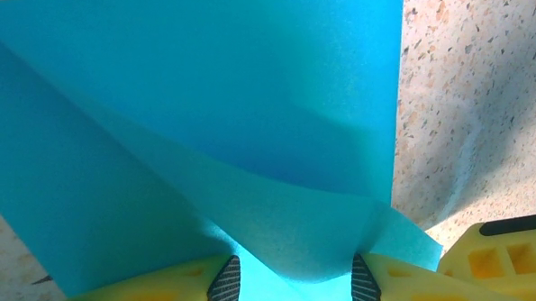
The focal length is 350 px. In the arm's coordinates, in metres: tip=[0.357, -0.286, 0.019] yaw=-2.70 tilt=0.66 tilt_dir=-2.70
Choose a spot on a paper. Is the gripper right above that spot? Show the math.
Paper: pixel (270, 86)
Spot straight below the gripper: (276, 251)
Error right in the picture ≈ 0.000 m
Error up in the picture ≈ 0.049 m
Picture right, in the arm's axes = (cos(yaw), sin(yaw)) = (cos(-2.70), sin(-2.70)) = (-0.904, -0.427)
Picture up, in the arm's axes = (-sin(yaw), cos(yaw)) = (0.427, -0.904)
Move = error right · picture right + error up · picture up = 0.000 · (-0.904, -0.427) + 0.049 · (0.427, -0.904) = (0.021, -0.044) m
Target = tip + move = (0.357, -0.286) + (0.021, -0.044) = (0.378, -0.330) m
Length of the move = √(0.021² + (-0.044)²) = 0.049 m
Lined up (within 0.02 m)? 0.049 ≥ 0.02, so no
